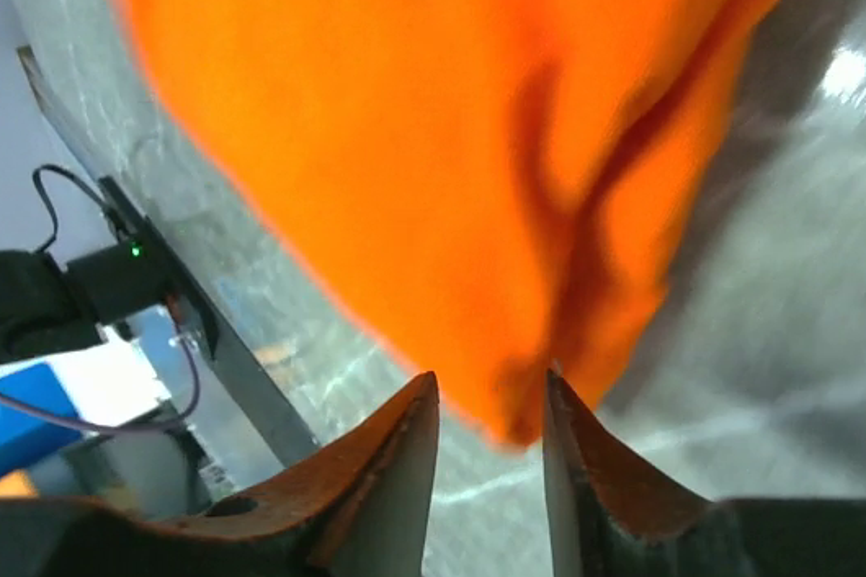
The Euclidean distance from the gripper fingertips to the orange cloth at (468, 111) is 0.062 metres.
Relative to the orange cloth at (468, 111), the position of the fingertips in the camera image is lower.
